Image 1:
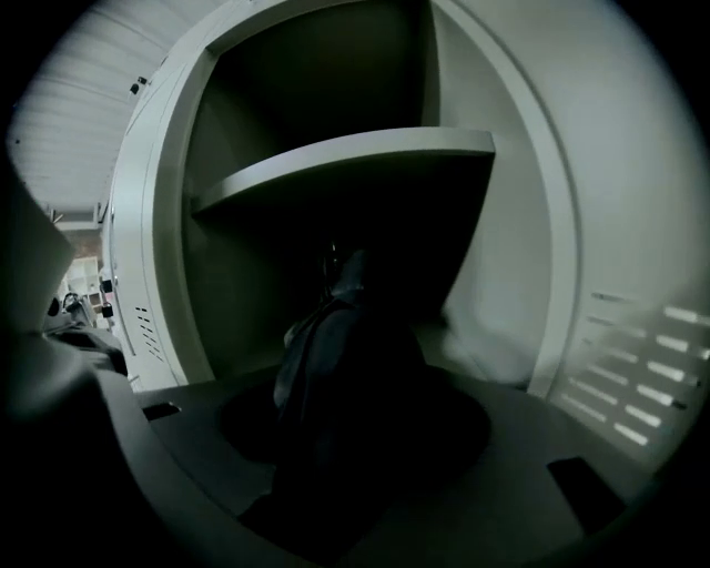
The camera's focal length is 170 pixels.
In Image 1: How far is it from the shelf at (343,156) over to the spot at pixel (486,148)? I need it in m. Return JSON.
{"result_m": 0.104}
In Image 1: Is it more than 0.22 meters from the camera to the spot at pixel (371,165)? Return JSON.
{"result": false}
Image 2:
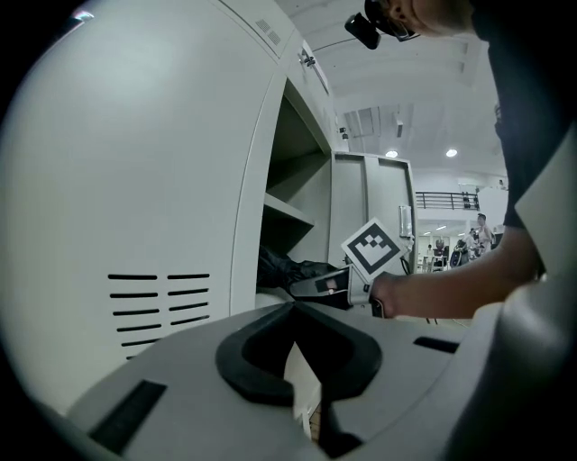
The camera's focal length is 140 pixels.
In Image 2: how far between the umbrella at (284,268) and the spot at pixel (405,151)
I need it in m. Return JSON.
{"result_m": 6.187}
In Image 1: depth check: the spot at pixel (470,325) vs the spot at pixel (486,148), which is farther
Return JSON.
{"result": "spot at pixel (470,325)"}
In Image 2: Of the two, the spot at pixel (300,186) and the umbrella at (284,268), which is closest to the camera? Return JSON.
{"result": "umbrella at (284,268)"}
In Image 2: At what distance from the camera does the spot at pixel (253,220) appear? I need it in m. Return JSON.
{"result_m": 0.126}
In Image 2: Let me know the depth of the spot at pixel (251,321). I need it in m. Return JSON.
{"result_m": 0.073}
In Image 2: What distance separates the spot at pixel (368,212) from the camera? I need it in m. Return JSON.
{"result_m": 0.332}
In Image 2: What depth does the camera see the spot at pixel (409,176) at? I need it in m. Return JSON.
{"result_m": 0.317}
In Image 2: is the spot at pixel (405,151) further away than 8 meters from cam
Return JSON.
{"result": false}
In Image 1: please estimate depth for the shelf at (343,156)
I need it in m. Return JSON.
{"result_m": 0.101}
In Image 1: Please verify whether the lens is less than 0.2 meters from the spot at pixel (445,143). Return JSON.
{"result": true}
